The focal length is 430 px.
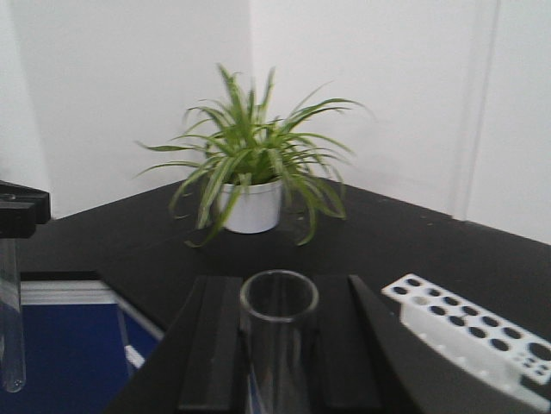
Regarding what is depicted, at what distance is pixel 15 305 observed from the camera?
306 mm

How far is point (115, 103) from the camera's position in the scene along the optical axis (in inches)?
43.38

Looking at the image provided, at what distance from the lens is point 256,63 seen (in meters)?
1.40

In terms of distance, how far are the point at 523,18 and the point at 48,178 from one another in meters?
1.10

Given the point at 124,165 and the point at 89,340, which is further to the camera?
the point at 124,165

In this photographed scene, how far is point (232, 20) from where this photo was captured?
1309 mm

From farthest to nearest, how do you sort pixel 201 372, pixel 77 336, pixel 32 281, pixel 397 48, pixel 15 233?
pixel 397 48 > pixel 77 336 > pixel 32 281 > pixel 15 233 > pixel 201 372

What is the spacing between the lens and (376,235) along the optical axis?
98.7cm

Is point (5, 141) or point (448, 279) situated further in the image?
point (5, 141)

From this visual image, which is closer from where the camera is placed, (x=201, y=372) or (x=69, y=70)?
(x=201, y=372)

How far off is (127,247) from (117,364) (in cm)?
30.5

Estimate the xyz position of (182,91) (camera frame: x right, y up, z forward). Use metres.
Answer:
(-0.274, 0.295, 1.241)

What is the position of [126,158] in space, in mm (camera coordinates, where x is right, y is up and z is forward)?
(-408, 95, 1166)

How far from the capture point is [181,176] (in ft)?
4.32

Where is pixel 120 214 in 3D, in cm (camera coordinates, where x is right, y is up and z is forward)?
(-39.8, -5.4, 109.3)

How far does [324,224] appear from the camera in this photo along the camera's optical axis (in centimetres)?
103.7

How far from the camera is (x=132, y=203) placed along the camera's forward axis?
1.16 m

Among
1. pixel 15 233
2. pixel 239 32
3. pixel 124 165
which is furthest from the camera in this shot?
pixel 239 32

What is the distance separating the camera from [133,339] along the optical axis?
0.94m

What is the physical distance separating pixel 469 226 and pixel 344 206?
0.999 ft

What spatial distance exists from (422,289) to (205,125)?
905mm

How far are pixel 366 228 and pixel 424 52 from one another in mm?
438

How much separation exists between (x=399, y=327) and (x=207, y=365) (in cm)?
3.9
